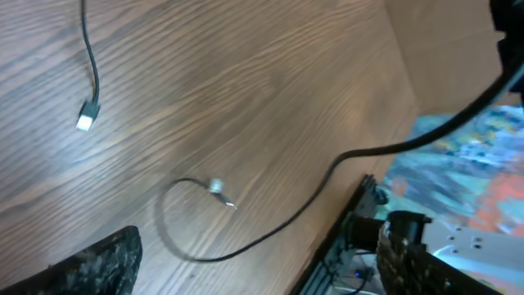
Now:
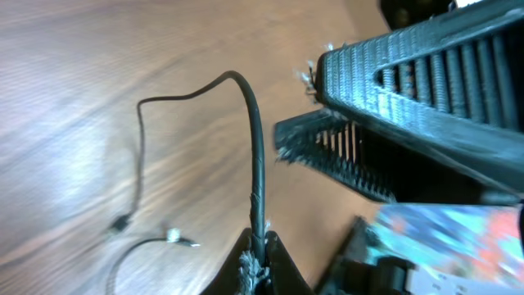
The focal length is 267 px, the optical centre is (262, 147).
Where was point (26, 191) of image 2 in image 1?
[25, 132]
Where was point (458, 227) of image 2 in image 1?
[460, 189]
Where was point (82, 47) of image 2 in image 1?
out of view
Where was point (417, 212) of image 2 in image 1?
[421, 175]
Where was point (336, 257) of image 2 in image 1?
[346, 213]
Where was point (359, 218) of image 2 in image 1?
[369, 177]
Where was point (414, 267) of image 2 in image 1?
[430, 220]
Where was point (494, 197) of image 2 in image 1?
moved
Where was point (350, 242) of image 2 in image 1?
[360, 199]
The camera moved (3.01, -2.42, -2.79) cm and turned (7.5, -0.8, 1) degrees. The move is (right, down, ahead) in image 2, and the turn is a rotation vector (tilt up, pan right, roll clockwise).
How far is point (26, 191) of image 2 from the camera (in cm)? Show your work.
Match in image 1: (25, 132)
Lens distortion: small
With the camera's turn undone = (25, 132) rotated by (-7.5, 0.8, -1) degrees = (31, 171)
Shift in y = 171 - 191 = -20 px
Pixels from centre = 171 - 147 = 24 px
Depth = (focal length × move down - pixels from centre × move ahead) / shift = (267 × (-2.42) - 24 × (-2.79)) / (-20) = (-646.14 - (-66.96)) / (-20) = -579.18 / (-20) = 29.0 cm
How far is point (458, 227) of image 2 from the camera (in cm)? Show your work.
Match in image 1: (460, 189)
Lens distortion: small
With the camera's turn undone = (460, 189) rotated by (-7.5, 0.8, -1) degrees = (473, 223)
Shift in x = 473 - 458 = 15 px
Pixels from centre = 473 - 262 = 211 px
Depth = (focal length × move right - pixels from centre × move ahead) / shift = (267 × 3.01 - 211 × (-2.79)) / 15 = (803.67 - (-588.69)) / 15 = 1392.36 / 15 = 92.8 cm
